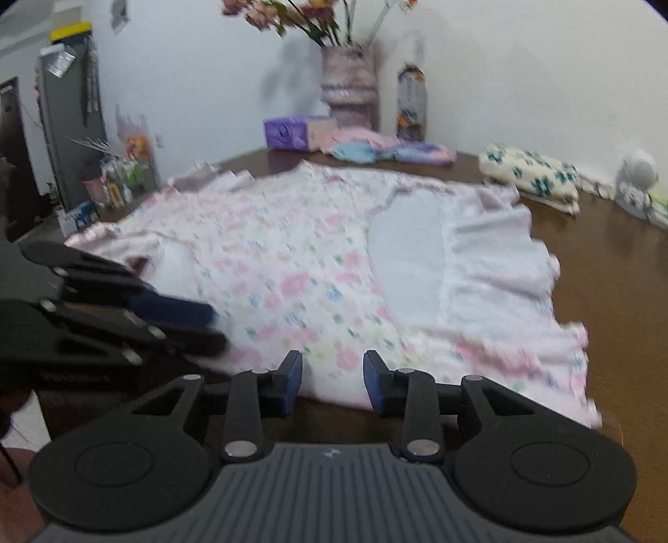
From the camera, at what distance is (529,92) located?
1.529 ft

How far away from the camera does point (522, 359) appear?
0.142 metres

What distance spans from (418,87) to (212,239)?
54.6 centimetres

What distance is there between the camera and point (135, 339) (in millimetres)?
128

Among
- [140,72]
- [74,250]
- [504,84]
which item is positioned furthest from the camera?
[140,72]

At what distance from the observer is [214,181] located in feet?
1.471

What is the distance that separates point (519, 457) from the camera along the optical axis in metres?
0.046

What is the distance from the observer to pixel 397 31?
1.807 feet

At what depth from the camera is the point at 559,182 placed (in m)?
0.345

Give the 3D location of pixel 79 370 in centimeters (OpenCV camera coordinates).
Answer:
(-10.6, 3.7, 9.5)

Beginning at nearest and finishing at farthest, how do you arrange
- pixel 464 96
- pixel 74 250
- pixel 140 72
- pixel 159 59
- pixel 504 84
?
1. pixel 74 250
2. pixel 504 84
3. pixel 464 96
4. pixel 159 59
5. pixel 140 72

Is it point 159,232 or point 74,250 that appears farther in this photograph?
point 159,232

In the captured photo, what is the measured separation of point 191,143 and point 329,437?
1482 millimetres

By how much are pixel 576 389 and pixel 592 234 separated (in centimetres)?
29.8

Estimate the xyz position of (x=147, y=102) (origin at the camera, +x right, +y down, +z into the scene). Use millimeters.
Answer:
(-1052, -1022, 1317)

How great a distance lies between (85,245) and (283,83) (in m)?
0.791

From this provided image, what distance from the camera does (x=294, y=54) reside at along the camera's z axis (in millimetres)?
738

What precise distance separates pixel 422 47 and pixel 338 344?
27.99 inches

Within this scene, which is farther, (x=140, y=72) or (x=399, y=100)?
(x=140, y=72)

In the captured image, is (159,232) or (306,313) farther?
(159,232)

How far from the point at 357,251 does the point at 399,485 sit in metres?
0.227

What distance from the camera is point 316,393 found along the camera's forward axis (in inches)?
6.22

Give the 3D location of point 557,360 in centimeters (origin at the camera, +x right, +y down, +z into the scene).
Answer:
(12.3, 4.3, 13.6)
